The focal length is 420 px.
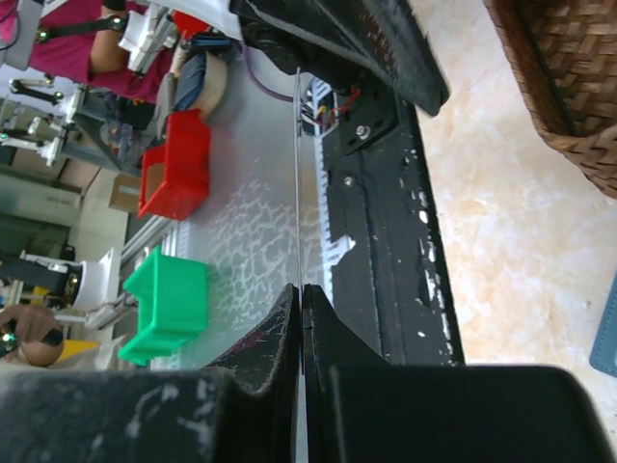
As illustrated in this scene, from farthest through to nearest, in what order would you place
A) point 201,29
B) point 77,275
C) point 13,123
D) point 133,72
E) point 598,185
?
1. point 13,123
2. point 133,72
3. point 77,275
4. point 201,29
5. point 598,185

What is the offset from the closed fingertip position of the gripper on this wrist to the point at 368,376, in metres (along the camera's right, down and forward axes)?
(0.006, -0.010, -0.115)

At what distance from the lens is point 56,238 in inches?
217.82

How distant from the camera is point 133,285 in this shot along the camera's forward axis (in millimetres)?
664

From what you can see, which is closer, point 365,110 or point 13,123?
point 365,110

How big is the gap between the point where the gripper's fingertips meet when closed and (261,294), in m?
0.359

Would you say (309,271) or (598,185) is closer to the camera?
(598,185)

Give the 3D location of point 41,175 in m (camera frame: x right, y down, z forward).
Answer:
(-3.598, -0.760, 5.661)

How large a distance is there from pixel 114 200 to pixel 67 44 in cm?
305.8

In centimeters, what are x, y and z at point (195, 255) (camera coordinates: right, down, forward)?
(-18.5, 3.9, 68.5)

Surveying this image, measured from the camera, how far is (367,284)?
1.214 feet

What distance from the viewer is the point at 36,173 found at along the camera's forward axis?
5607 mm

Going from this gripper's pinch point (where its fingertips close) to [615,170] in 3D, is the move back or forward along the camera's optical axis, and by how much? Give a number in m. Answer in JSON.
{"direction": "forward", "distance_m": 0.054}

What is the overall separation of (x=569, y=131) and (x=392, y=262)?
162 mm

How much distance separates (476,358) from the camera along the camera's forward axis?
282 mm

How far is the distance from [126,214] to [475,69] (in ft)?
15.203

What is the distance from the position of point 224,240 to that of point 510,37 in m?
0.463

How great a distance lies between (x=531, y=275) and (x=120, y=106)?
3601 millimetres

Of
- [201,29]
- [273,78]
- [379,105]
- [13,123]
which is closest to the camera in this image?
[379,105]

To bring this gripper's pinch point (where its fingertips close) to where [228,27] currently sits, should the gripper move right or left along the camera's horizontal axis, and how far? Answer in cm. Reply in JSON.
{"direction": "left", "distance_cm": 7.0}

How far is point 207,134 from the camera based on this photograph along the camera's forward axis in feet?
2.447

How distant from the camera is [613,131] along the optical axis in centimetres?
17.7

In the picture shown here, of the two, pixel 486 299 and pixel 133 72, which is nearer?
pixel 486 299

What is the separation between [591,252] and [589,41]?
0.458ft

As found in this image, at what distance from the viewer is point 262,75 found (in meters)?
0.639

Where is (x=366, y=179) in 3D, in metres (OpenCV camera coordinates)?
(0.057, -0.050, 0.406)

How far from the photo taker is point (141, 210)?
701 millimetres
